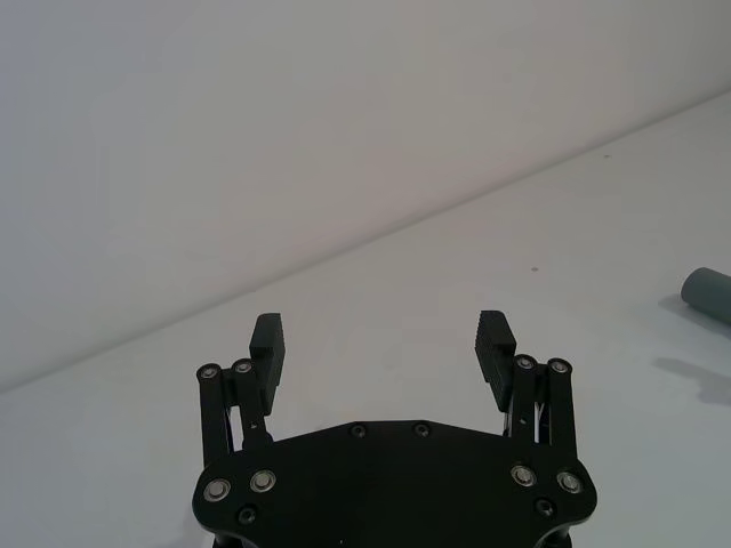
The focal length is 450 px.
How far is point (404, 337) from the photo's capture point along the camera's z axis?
0.322 metres

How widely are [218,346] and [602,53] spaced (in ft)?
1.578

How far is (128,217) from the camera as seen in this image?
33.9 cm

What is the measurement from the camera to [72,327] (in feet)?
1.185

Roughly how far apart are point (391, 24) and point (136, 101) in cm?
20.6

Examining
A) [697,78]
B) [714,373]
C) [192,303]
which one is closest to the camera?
[714,373]

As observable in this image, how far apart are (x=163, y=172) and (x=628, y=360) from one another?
1.136ft

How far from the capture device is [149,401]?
331 millimetres

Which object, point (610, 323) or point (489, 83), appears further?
point (489, 83)

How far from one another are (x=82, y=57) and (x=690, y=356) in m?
0.422

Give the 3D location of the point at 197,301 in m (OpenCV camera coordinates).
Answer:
(-0.149, 0.023, 0.398)

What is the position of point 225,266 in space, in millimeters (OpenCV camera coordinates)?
(-121, -8, 391)

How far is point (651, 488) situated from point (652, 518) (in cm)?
1.4

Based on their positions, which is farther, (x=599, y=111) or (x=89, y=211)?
(x=599, y=111)

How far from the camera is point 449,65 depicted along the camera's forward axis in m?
0.399

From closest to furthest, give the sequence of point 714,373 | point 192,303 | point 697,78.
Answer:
point 714,373 < point 192,303 < point 697,78

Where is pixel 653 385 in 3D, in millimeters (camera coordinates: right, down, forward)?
(169, 64, 260)

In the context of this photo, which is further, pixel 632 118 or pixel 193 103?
pixel 632 118

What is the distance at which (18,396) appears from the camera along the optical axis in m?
0.357

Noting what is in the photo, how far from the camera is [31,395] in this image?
356 millimetres

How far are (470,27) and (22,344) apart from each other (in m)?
0.456

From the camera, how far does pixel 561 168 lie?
1.607 ft

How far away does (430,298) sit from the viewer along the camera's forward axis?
0.353 metres
